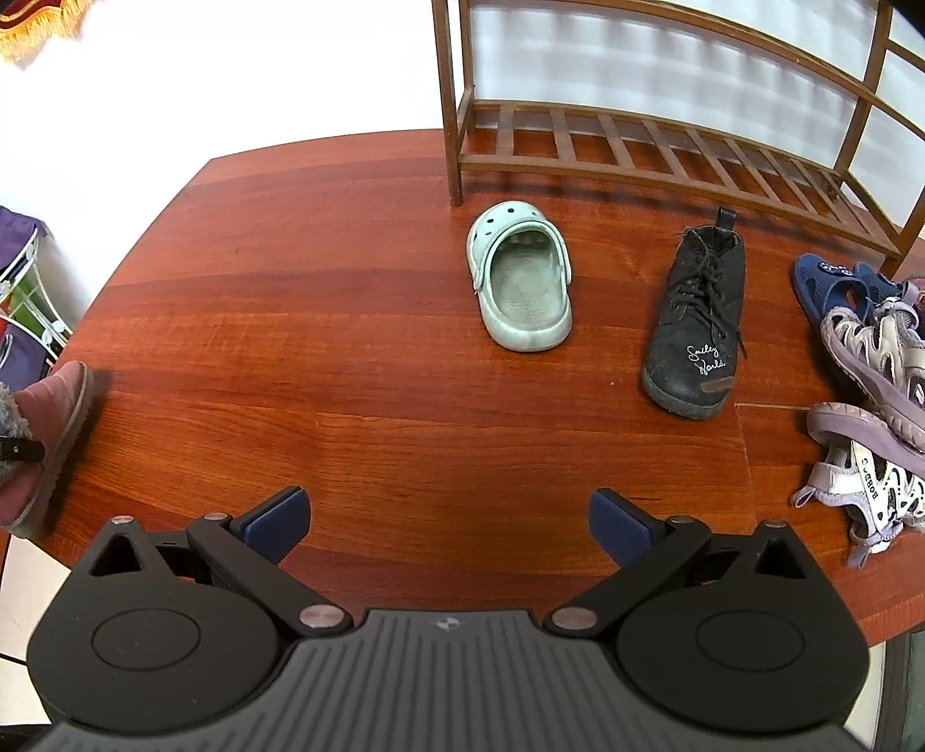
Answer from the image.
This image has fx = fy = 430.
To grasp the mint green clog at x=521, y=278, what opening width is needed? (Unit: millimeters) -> Approx. 82 millimeters.
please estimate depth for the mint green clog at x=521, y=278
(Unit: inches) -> Approx. 14 inches.
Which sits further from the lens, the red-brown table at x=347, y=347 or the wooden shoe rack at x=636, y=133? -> The wooden shoe rack.
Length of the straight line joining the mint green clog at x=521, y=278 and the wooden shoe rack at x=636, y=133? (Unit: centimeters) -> Approx. 42 centimeters.
